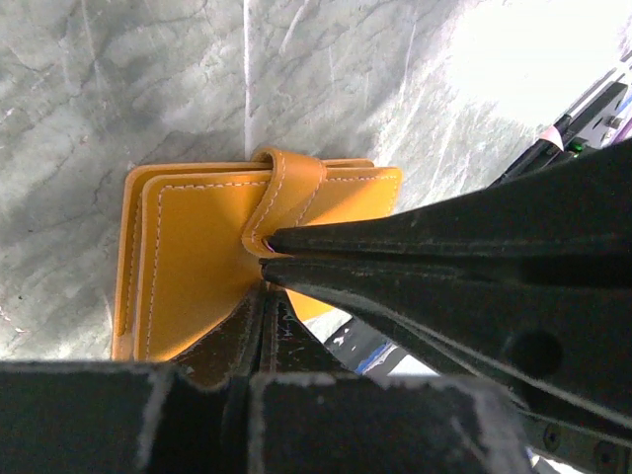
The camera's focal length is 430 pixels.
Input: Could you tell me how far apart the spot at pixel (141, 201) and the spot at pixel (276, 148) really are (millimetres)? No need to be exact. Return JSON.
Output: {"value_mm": 52}
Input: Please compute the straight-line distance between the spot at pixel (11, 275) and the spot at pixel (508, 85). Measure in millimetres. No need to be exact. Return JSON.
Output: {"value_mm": 247}
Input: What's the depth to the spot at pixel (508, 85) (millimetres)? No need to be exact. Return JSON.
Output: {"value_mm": 241}
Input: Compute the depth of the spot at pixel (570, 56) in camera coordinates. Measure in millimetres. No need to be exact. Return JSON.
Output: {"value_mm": 282}
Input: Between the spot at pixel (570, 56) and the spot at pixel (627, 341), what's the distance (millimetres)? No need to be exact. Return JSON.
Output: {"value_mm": 279}
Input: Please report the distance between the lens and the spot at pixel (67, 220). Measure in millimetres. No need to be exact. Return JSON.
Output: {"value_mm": 104}
